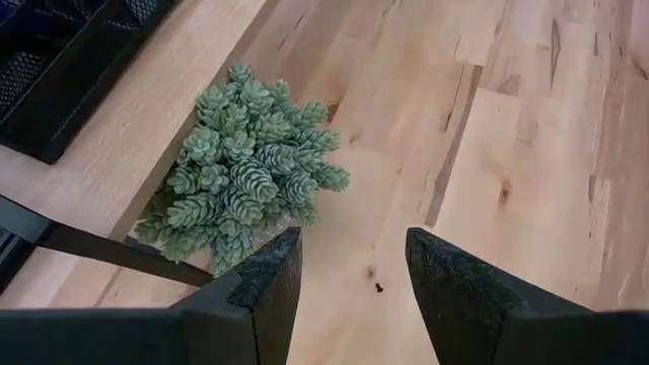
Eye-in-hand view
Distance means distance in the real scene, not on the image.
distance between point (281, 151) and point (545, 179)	25 cm
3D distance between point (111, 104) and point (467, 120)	31 cm
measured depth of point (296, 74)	38 cm
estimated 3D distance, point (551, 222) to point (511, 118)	11 cm
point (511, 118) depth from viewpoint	33 cm
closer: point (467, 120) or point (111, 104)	Point (111, 104)
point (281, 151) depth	19 cm
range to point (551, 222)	28 cm
